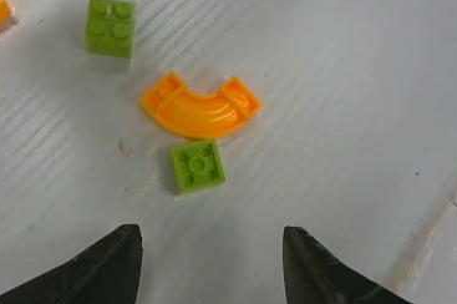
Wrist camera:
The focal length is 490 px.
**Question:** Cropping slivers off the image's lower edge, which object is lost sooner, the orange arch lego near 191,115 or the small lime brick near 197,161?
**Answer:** the small lime brick

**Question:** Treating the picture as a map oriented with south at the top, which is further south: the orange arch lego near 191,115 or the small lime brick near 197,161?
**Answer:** the orange arch lego

